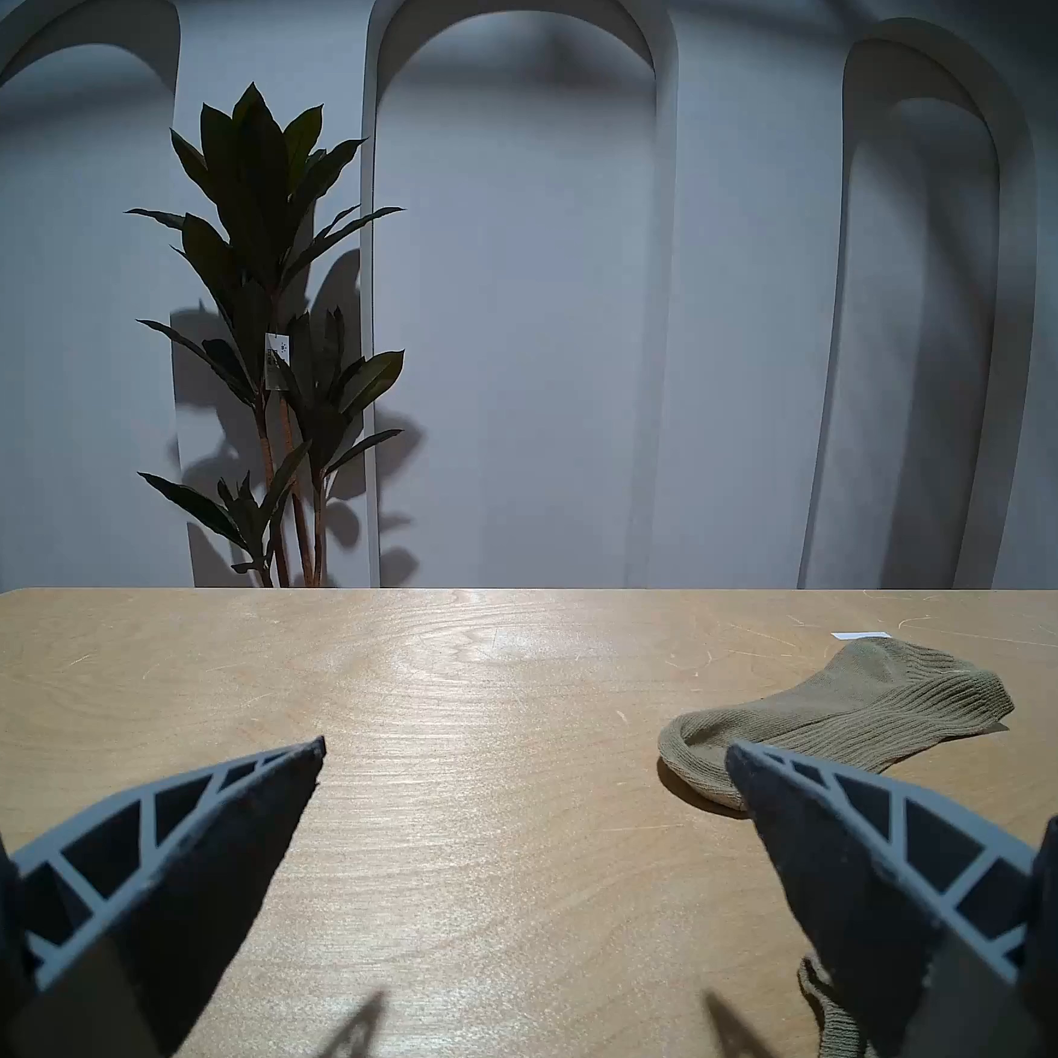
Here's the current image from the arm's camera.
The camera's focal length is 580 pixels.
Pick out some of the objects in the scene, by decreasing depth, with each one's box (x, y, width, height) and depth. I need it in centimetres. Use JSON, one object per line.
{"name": "green potted plant", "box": [129, 84, 275, 503], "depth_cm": 106.1}
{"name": "beige ribbed sock", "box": [659, 638, 354, 173], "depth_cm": 29.6}

